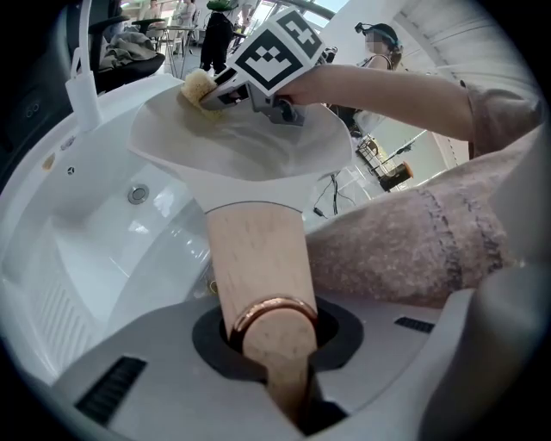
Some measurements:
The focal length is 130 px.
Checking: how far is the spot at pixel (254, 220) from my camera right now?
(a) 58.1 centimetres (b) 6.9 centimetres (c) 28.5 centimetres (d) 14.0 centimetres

b

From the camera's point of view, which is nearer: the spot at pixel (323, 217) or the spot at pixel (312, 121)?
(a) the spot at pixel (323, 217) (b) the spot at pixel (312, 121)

b

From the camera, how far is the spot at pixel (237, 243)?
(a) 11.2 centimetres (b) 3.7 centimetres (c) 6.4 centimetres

c

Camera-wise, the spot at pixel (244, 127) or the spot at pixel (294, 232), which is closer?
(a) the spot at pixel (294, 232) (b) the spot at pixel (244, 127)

a

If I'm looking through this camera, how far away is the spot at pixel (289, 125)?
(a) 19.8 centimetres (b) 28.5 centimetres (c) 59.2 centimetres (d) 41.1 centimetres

a

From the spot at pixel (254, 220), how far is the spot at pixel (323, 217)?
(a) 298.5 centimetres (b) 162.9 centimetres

b

